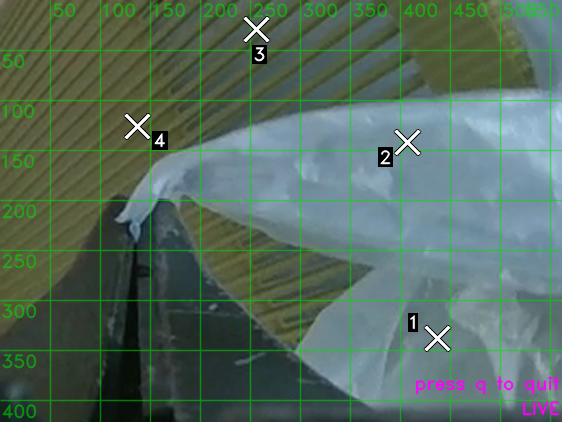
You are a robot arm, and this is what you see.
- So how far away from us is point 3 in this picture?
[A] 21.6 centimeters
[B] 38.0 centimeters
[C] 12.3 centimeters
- A
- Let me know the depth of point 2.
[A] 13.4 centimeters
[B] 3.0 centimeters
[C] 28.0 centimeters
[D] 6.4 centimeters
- A
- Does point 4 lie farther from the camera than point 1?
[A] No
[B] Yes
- B
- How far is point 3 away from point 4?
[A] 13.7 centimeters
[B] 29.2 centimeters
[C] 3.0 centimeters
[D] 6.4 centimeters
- D
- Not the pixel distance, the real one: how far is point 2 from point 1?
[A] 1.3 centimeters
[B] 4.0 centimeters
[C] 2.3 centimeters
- B
